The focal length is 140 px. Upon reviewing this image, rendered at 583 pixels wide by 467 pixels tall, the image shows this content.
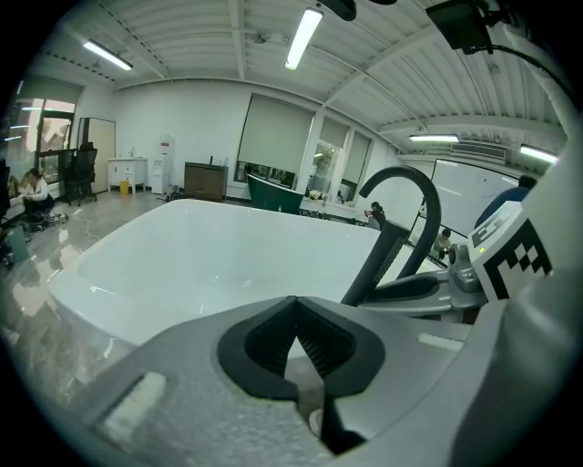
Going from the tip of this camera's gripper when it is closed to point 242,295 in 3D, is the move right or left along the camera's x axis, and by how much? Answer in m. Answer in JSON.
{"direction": "left", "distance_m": 0.300}

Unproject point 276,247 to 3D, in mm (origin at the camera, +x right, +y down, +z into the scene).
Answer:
(-107, 100, 791)

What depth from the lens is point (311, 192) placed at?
336.3cm

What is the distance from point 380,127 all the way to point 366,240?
375.8 centimetres

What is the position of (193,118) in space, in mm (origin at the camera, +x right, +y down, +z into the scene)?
(-2134, -2371, 2016)

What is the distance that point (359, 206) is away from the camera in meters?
3.903

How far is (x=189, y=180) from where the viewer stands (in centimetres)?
207.0

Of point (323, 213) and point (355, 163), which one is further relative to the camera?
point (355, 163)

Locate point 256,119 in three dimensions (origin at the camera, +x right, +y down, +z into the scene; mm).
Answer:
(-841, -2441, 2472)

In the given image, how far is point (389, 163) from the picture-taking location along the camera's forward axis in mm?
3570

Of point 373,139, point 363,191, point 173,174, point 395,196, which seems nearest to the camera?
point 363,191

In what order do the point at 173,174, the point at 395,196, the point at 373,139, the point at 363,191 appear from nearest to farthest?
1. the point at 363,191
2. the point at 173,174
3. the point at 373,139
4. the point at 395,196

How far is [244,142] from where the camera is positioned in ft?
8.638

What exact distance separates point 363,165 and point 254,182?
3.095m

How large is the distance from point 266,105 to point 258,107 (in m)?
0.186

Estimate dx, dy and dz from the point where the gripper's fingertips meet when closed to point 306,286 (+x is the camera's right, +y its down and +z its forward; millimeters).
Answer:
(69, 319, 759)

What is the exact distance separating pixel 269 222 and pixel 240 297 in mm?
453

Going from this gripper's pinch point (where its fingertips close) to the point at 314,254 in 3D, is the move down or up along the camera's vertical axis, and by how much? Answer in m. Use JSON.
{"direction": "down", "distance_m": 0.098}

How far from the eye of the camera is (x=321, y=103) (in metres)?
2.385

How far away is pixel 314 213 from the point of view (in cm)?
292.1

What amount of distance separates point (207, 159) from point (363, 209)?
4386 mm

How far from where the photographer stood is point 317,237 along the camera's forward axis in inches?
33.89

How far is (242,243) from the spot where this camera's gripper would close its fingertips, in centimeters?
68.3

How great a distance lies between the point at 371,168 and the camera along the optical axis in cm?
350.2

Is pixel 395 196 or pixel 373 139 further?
pixel 395 196

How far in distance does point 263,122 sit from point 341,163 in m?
2.129
